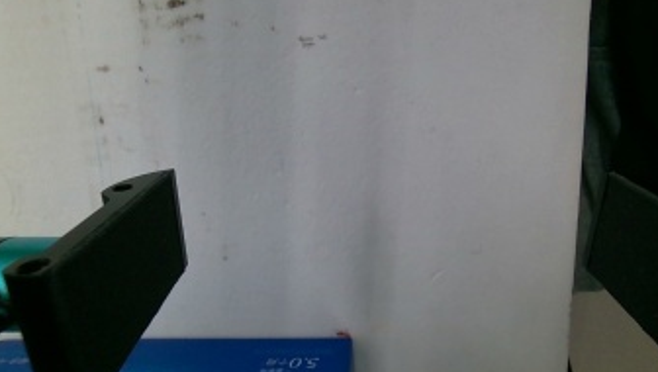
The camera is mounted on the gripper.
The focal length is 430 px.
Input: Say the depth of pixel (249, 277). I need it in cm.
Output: 28.3 cm
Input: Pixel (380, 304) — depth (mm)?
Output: 280 mm
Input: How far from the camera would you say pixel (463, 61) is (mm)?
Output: 245 mm
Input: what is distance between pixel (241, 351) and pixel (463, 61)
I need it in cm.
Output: 22.6 cm
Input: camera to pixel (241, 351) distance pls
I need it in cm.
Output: 27.5 cm
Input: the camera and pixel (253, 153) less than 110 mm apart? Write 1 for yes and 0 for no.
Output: 0
